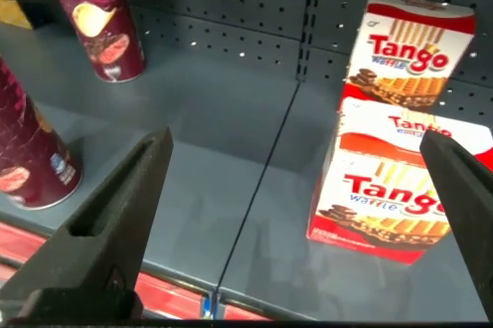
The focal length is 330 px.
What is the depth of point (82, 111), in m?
0.394
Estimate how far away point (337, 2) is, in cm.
36.0
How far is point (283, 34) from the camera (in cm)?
40.9
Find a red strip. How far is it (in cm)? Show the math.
Location: (457, 24)
Edges: (369, 4), (474, 25)
Size in the image = √((474 − 369)² + (25 − 4)²) = 107 px
Physical size ≈ 9.6 cm
Depth = focal length × physical size / size in the image = 330 × 9.6 / 107 = 29.6 cm
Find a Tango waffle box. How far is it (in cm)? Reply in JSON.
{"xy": [378, 212], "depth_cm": 23.9}
